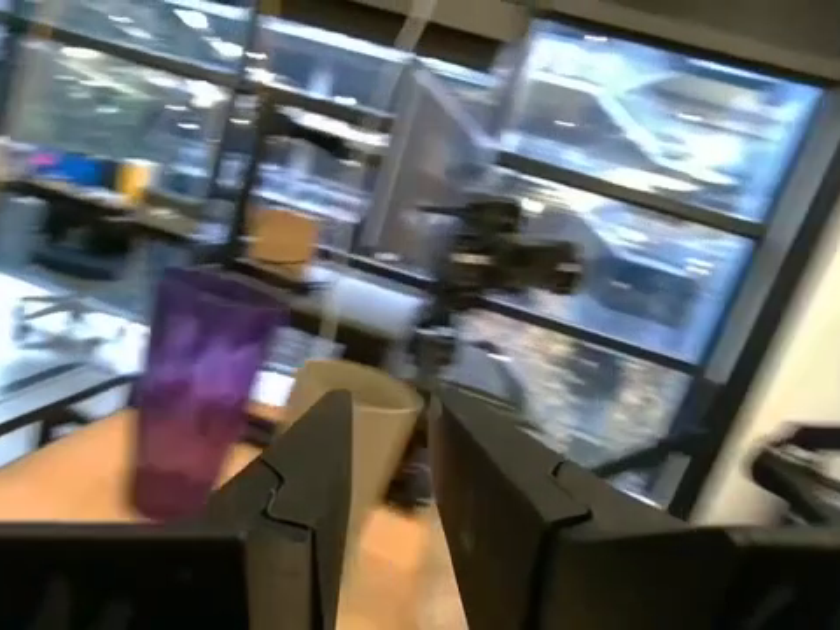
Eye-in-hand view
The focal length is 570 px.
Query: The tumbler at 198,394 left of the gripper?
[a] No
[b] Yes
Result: [b]
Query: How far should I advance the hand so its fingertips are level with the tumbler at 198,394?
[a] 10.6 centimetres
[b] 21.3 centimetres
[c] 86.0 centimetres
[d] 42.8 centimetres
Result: [b]
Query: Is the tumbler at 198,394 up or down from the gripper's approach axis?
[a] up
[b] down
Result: [b]
